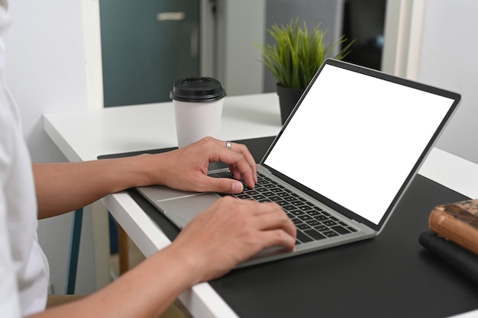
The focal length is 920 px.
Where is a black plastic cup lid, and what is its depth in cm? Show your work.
Position in the image: (197, 89)
Edges: (171, 91), (224, 89)
Size in the image = sqrt((224 - 171)^2 + (91 - 89)^2) = 53 px
Real size: about 8.7 cm
Depth = focal length * real size / size in the image = 920 * 8.7 / 53 = 151.0 cm
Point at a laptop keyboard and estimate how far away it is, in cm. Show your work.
Position in the image: (294, 209)
Edges: (213, 174), (347, 233)
Size in the image = sqrt((347 - 213)^2 + (233 - 174)^2) = 146 px
Real size: about 20.0 cm
Depth = focal length * real size / size in the image = 920 * 20.0 / 146 = 126.0 cm
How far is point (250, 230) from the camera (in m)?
1.119
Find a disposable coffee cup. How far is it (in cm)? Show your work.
Position in the image: (197, 108)
Edges: (192, 142), (201, 77)
Size in the image = sqrt((201 - 192)^2 + (142 - 77)^2) = 66 px
Real size: about 10.9 cm
Depth = focal length * real size / size in the image = 920 * 10.9 / 66 = 151.9 cm
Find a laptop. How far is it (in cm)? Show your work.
Position in the image: (336, 157)
Edges: (180, 228), (455, 93)
Size in the image = sqrt((455 - 180)^2 + (228 - 93)^2) = 306 px
Real size: about 42.8 cm
Depth = focal length * real size / size in the image = 920 * 42.8 / 306 = 128.7 cm
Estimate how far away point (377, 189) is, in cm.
123.5
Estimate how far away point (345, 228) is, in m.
1.219
